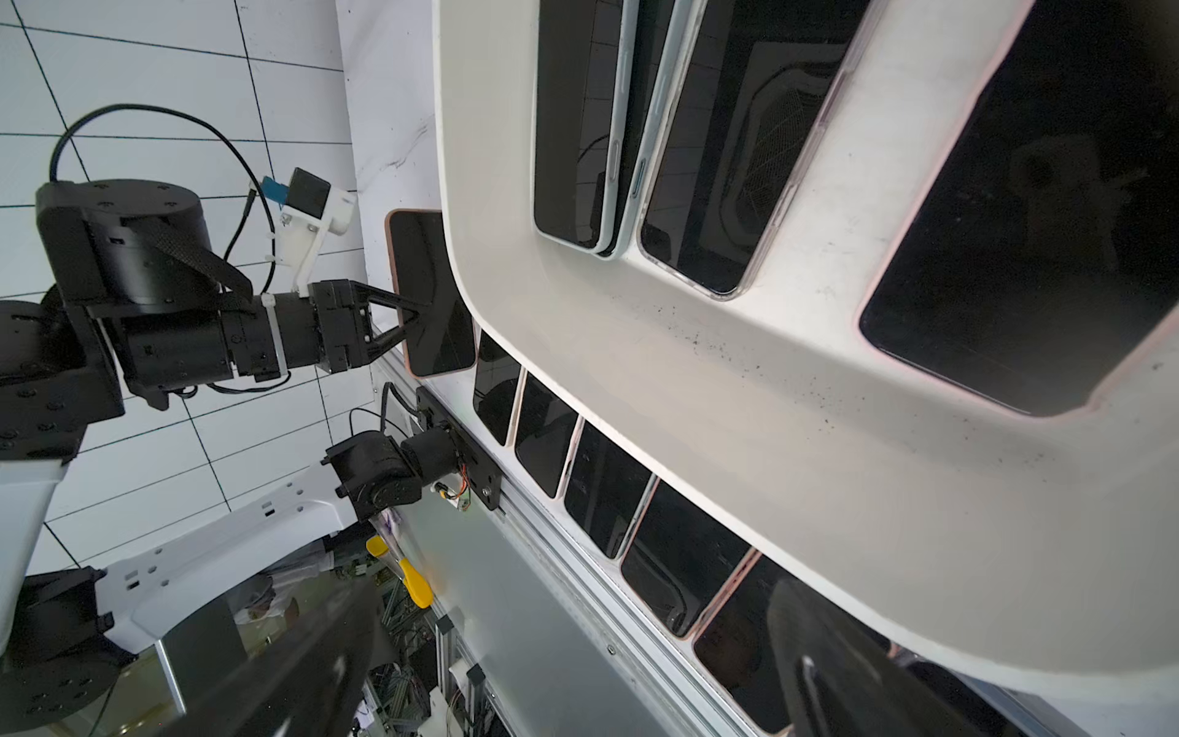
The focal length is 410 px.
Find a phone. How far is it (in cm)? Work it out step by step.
Pixel: (439, 333)
Edge pixels: (418, 211), (444, 373)
Size in the image = √((444 - 418)² + (373 - 211)²) = 164 px
Actual size ≈ 14.6 cm
Depth = focal length · actual size / size in the image = 410 · 14.6 / 164 = 36.5 cm
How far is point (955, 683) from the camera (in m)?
0.195
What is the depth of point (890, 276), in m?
0.170
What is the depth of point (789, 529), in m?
0.174
